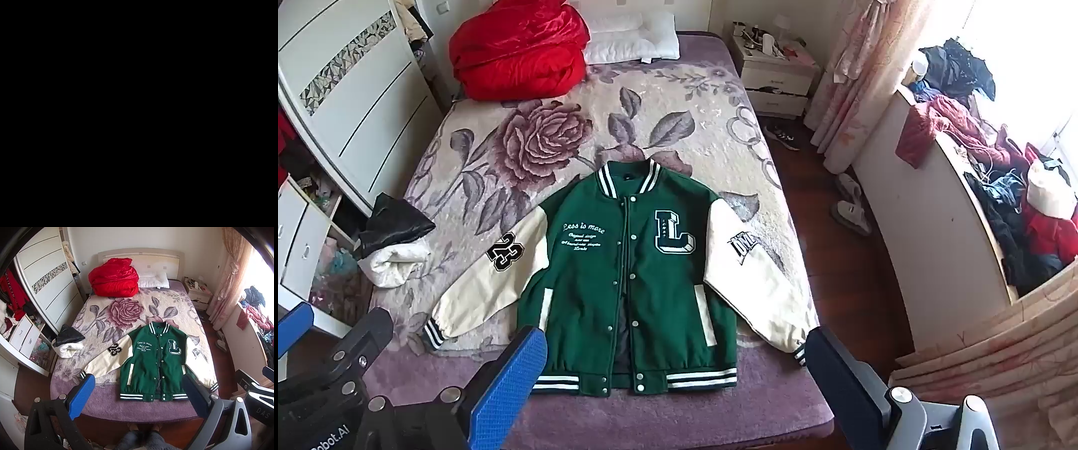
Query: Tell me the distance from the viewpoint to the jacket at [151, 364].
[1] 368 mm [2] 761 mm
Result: [2]
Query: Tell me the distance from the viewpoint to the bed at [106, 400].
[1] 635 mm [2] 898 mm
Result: [1]
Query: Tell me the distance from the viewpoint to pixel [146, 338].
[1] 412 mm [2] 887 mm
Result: [2]
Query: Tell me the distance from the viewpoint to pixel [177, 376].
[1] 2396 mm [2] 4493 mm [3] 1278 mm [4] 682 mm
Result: [4]
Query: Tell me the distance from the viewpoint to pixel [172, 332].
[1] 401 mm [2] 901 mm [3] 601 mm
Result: [2]
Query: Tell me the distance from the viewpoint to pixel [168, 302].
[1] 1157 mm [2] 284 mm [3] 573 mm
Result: [1]
